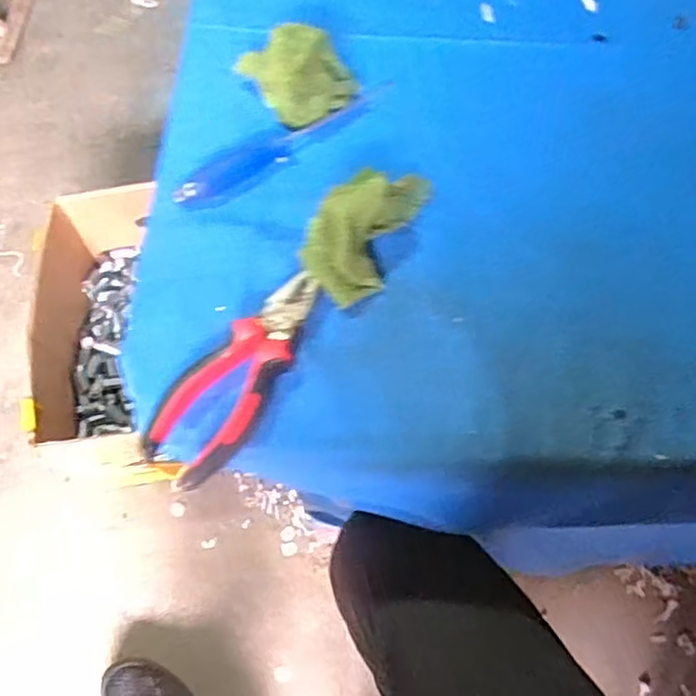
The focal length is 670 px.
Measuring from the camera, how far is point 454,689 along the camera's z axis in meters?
0.51

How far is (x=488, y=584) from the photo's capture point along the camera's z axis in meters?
0.52

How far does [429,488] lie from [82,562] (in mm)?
778

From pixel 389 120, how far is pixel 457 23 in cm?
13.4

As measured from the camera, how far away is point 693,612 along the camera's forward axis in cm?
92.0

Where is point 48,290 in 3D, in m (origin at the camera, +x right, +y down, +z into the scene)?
(-0.446, -0.086, 0.998)

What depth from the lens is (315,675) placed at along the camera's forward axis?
0.91 metres

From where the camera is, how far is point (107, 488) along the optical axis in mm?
1052

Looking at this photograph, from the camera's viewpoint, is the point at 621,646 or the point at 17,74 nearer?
the point at 621,646

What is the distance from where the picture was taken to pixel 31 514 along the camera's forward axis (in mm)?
1050

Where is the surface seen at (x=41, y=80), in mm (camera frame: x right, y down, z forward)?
(-674, -589, 1477)

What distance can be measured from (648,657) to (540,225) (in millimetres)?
701

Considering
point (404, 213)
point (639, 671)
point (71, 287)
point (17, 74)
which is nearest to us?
point (404, 213)

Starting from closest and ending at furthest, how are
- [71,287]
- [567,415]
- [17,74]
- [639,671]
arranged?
1. [567,415]
2. [639,671]
3. [71,287]
4. [17,74]

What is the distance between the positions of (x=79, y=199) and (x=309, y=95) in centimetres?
68.0

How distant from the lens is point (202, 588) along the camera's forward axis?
3.210ft

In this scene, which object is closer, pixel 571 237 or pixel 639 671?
pixel 571 237

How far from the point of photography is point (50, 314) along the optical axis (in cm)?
98.3

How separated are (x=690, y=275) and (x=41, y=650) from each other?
37.93 inches

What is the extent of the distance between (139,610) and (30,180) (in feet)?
2.86

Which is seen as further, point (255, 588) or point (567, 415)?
point (255, 588)

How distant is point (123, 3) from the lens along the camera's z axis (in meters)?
1.60

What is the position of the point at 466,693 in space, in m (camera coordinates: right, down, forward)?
(0.089, 0.261, 0.504)
